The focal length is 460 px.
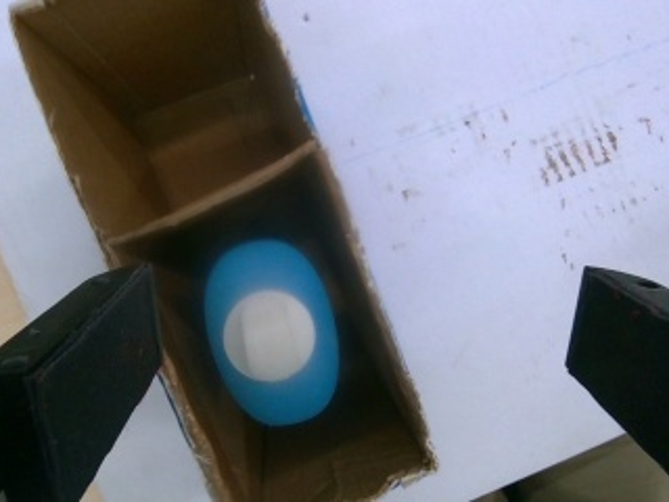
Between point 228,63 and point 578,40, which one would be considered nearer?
point 228,63

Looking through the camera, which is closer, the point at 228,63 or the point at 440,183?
the point at 228,63

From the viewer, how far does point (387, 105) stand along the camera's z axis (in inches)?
14.41

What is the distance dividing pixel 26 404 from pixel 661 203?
0.470 meters

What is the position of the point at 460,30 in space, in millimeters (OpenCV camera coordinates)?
(102, -179, 372)

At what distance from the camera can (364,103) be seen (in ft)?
1.194

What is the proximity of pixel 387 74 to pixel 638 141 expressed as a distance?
222 millimetres

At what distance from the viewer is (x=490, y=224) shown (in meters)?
0.378

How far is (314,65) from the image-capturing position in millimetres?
359

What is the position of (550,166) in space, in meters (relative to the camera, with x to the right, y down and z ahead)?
(0.179, -0.070, 0.382)

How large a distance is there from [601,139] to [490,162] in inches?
3.91

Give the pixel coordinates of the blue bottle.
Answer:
(272, 333)

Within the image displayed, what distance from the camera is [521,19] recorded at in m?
0.377

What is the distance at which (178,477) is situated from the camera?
355 millimetres

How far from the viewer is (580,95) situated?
38.4cm

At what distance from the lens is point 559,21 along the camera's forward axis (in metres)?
0.381

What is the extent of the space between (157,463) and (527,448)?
0.308 m

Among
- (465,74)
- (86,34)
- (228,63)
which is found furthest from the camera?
(465,74)
